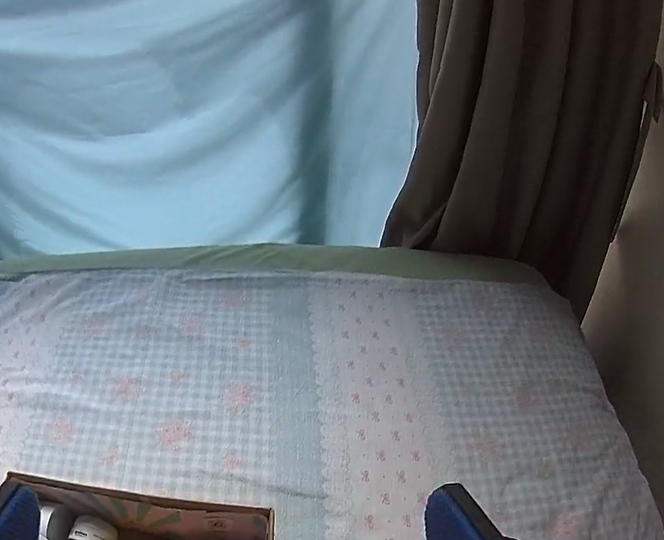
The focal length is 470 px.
the spot at (297, 397) camera depth: 25 inches
the spot at (5, 115)–the spot at (484, 503) distance: 47 inches
camera-to-spot at (277, 532) distance: 19 inches
